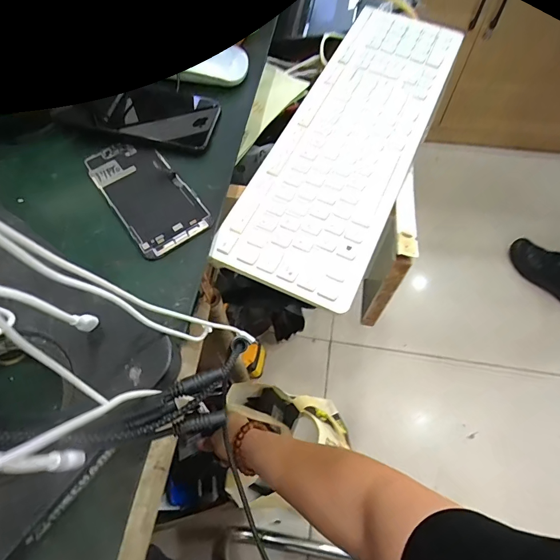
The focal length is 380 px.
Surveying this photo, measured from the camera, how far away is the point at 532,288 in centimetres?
121.7

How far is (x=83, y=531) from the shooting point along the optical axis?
0.746ft

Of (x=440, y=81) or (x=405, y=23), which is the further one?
(x=405, y=23)

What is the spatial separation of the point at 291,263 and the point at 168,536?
862mm

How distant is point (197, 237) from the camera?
32.4cm

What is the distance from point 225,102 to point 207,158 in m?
0.08

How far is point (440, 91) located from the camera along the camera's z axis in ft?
1.43

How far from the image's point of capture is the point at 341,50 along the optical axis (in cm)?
46.6

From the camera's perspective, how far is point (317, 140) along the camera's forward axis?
396mm

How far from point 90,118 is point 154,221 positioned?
0.15 metres

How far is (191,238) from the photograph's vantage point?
0.32 m

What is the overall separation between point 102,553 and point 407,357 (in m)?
1.01

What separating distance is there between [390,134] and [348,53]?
0.460 ft

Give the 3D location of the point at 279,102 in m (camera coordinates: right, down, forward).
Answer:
(-0.001, -0.223, 0.479)

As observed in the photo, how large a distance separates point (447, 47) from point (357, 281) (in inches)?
14.18

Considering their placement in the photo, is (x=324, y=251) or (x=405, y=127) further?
(x=405, y=127)

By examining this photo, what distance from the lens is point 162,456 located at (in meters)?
0.39

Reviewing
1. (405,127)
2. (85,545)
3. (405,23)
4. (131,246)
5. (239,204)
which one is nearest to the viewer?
(85,545)

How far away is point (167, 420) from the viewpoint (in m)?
0.23

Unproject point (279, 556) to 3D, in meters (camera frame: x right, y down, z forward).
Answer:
(-0.001, 0.609, 0.835)

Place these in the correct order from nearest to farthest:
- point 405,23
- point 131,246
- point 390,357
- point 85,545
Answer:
point 85,545
point 131,246
point 405,23
point 390,357

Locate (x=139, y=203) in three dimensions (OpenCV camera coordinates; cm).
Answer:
(-12.8, -6.9, 34.6)

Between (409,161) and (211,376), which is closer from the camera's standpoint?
(211,376)
